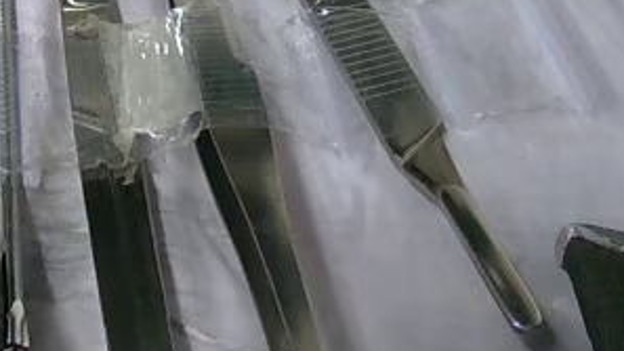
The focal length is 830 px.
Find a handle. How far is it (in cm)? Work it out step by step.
Position in the image: (501, 274)
Edge pixels: (447, 186), (533, 330)
Apparent size = √((533 − 447)² + (330 − 186)²) = 168 px
Real size ≈ 2.2 cm
Distance from the camera = focal length × real size ÷ apparent size = 830 × 2.2 ÷ 168 = 10.9 cm
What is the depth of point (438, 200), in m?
0.109
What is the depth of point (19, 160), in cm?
11.3
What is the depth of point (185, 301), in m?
0.100
